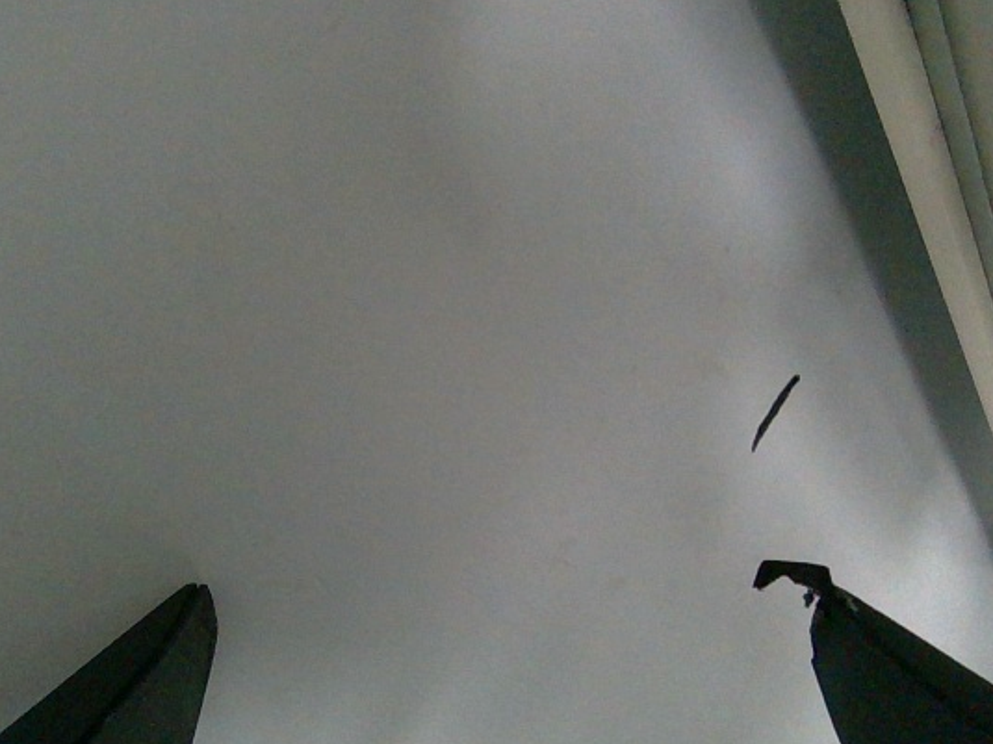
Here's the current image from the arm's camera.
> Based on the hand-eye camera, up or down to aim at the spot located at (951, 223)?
up
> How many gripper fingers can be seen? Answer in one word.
Two
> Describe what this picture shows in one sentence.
A plain, smooth grey surface fills most of the view, with a small thin dark mark towards the right, a pale edge at the upper right and dark gripper fingers in the bottom corners.
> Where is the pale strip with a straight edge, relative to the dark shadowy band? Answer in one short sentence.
The pale strip is next to the dark band, on its right side.
